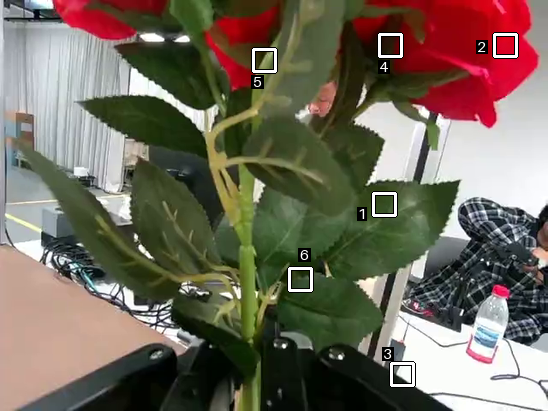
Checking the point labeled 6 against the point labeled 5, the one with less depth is the point labeled 5.
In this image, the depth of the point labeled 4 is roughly 109 millimeters.
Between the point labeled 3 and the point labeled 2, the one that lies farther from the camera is the point labeled 3.
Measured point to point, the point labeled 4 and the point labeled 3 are 824 millimeters apart.
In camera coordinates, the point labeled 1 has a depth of 116 millimeters.
